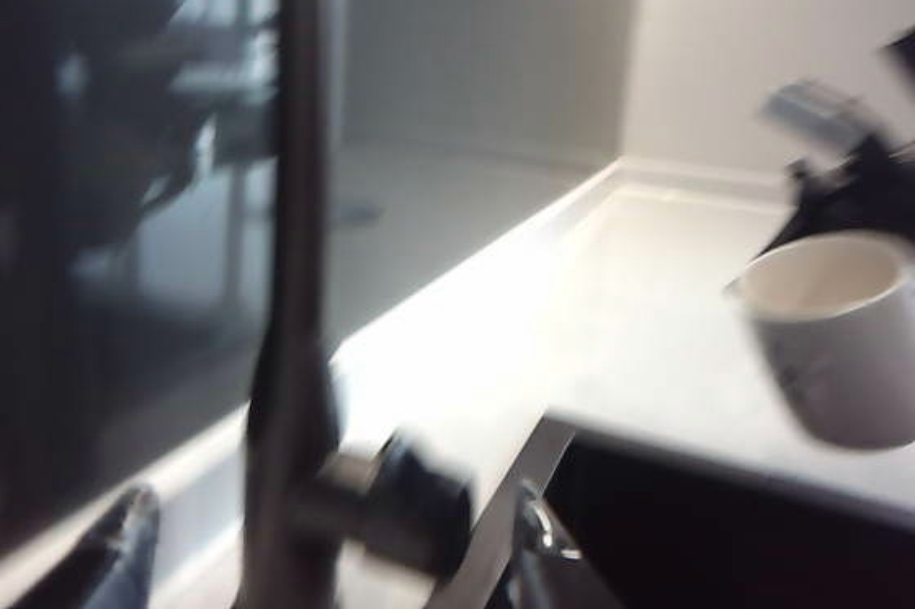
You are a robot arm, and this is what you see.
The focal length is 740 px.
gripper advance to level with the faucet seen at x=288, y=248: 17.4 cm
